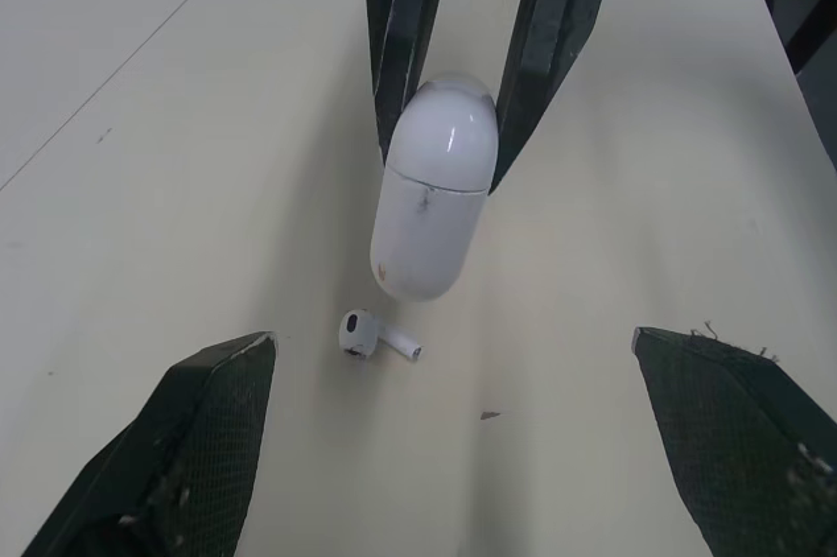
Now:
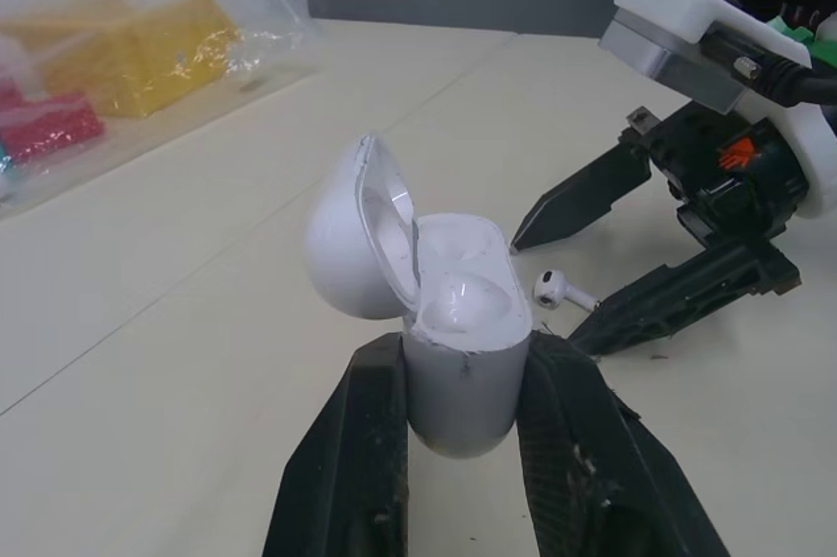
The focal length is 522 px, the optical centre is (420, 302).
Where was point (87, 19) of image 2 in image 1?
out of view
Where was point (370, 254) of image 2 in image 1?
moved
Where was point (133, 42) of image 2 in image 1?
out of view
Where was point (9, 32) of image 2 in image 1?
out of view
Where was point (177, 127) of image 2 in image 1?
out of view
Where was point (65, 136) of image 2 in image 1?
out of view
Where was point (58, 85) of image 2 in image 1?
out of view
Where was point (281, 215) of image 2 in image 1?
out of view
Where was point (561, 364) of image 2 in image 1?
on the gripper
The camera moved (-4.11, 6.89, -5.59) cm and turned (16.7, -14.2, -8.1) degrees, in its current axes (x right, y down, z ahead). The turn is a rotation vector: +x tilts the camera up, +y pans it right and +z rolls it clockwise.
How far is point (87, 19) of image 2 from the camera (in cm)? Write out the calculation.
Same point in image 1: out of view, so can't triangulate
Estimated depth ~ 43.5 cm
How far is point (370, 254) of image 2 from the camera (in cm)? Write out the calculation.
Same point in image 1: it moved, so can't triangulate
Estimated depth ~ 8.4 cm
